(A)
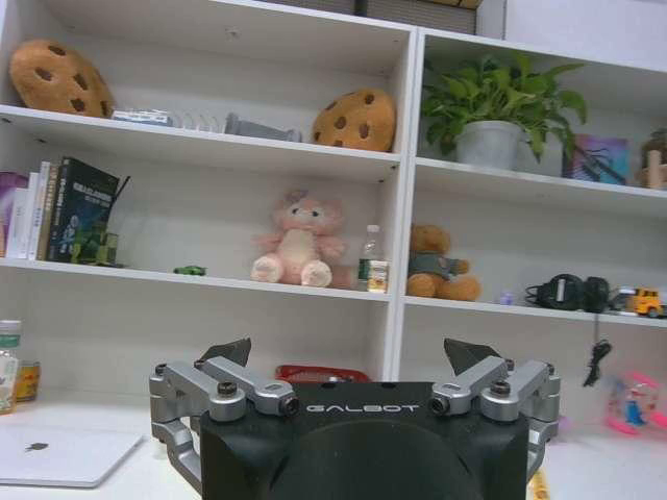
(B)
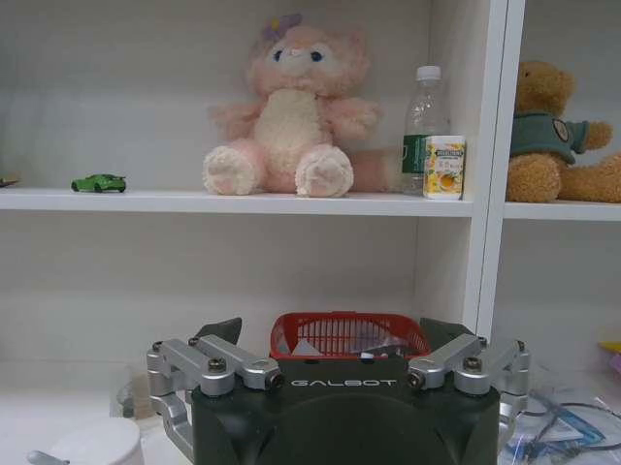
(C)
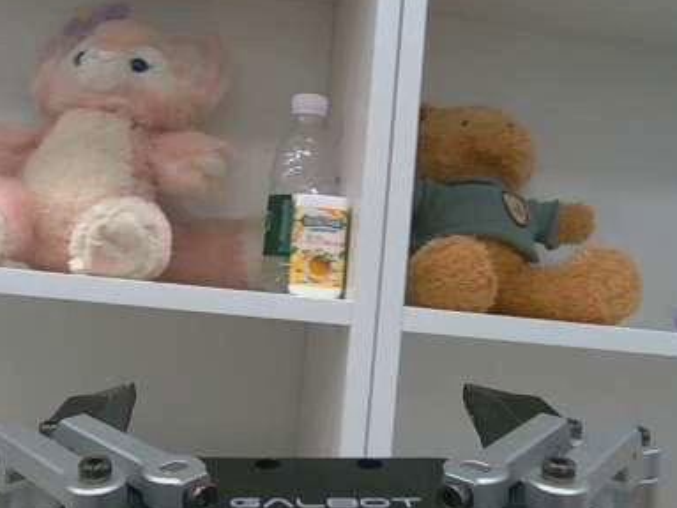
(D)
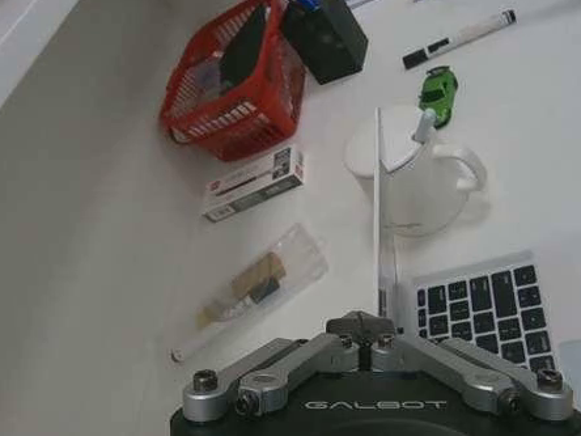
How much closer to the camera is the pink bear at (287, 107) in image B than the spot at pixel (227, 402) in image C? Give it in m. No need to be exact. 0.2
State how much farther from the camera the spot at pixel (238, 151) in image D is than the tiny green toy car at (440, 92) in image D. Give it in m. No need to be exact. 0.2
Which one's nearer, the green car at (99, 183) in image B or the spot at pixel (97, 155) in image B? green car at (99, 183) in image B
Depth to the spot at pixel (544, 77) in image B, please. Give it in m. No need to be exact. 0.6
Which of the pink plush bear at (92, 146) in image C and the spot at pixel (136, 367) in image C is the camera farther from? spot at pixel (136, 367) in image C
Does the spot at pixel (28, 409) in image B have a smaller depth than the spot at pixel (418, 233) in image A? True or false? True
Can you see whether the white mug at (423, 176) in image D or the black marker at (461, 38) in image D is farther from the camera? black marker
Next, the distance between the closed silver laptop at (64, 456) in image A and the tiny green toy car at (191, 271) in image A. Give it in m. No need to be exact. 0.4
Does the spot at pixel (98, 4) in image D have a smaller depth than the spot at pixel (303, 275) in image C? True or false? False
